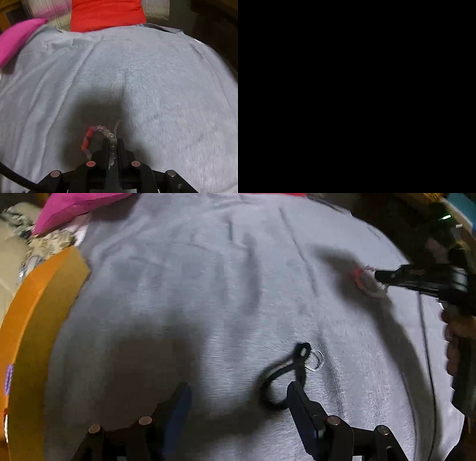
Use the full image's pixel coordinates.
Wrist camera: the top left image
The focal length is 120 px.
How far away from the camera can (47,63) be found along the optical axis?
1.003 feet

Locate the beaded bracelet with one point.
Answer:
(90, 139)

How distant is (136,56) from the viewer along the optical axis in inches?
10.07

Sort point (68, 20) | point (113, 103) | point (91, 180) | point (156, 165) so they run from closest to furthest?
point (91, 180) → point (156, 165) → point (113, 103) → point (68, 20)

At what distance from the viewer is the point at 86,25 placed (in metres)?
0.486

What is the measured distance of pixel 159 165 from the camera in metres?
0.116

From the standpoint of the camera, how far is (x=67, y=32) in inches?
18.06

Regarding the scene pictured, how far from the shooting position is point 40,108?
19.1 centimetres

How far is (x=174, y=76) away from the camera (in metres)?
0.205

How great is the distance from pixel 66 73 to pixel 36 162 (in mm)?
200

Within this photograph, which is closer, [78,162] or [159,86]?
[78,162]

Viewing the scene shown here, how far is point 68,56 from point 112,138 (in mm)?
287

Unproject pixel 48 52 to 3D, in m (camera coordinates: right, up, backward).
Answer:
(-0.253, 0.171, -0.349)

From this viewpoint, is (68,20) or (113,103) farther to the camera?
(68,20)

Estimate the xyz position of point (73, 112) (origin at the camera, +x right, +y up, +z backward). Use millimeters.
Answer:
(-74, -25, -176)

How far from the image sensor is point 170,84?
0.634ft

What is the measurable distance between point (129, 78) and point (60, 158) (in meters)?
0.176

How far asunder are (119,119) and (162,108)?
6.7cm
